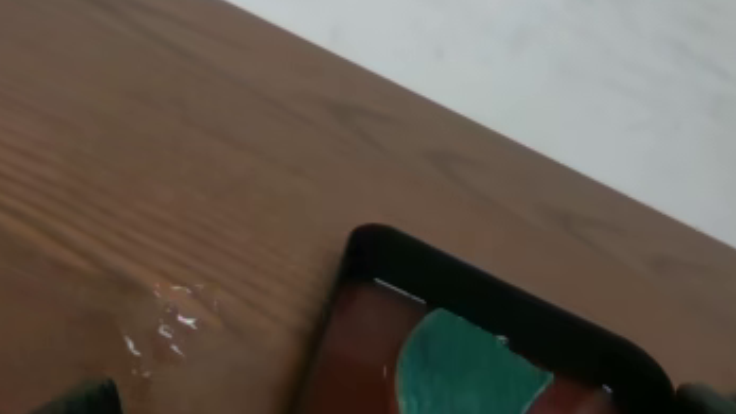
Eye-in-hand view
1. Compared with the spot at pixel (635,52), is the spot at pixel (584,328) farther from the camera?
No.
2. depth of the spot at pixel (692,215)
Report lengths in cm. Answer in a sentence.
I'd say 64.4 cm.
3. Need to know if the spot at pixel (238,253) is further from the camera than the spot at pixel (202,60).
No.
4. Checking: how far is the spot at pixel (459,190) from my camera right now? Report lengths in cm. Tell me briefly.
Around 50.9 cm.
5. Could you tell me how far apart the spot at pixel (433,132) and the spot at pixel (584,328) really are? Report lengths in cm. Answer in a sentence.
It comes to 23.7 cm.
